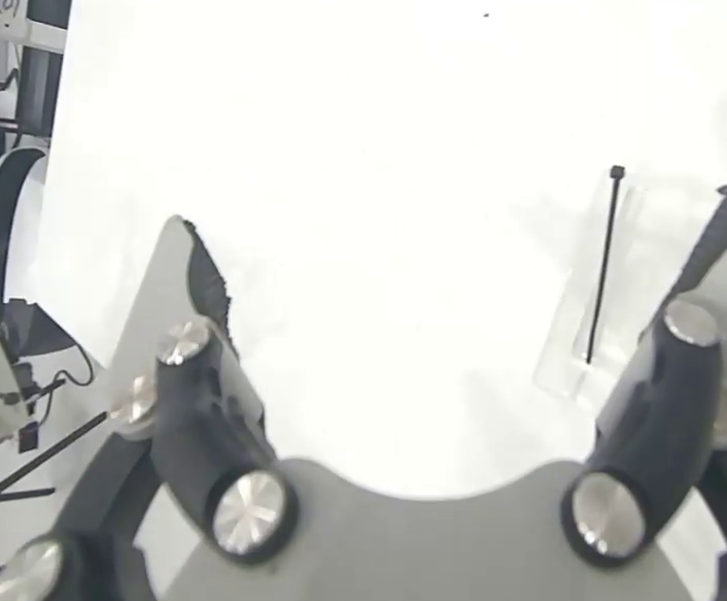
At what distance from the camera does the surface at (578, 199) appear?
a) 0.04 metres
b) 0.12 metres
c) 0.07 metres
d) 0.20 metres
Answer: d
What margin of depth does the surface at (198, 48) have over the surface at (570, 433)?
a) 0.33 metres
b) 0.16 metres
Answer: b
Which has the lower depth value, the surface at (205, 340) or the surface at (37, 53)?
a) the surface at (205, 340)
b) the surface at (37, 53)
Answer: a
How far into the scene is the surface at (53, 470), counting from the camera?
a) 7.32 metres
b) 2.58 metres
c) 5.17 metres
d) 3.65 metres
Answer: b
